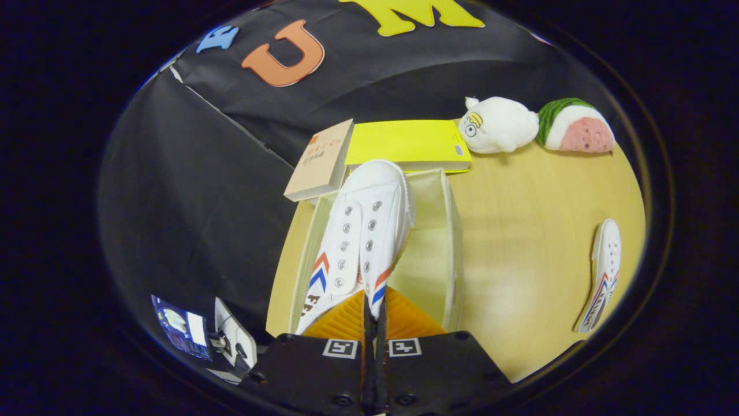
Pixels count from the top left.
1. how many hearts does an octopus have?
Three
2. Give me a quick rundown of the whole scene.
A gripper with orange fingers is at a white lace-up sneaker over an open pale box on a wooden table. Two books and two plush toys sit along the back, and another similar shoe lies off to the right. Black cloth surrounds the table, with big colored letters on it at the top.
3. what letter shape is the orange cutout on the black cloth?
A letter U
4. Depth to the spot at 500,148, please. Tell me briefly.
The camera is 29.0 cm from the spot at 500,148.
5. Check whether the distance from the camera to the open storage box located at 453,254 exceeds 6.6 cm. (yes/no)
Yes.
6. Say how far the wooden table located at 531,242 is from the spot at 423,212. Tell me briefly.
21.5 cm or so.
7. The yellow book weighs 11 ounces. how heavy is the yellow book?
The yellow book weighs 11 ounces.
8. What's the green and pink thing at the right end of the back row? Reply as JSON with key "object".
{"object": "watermelon slice plush"}
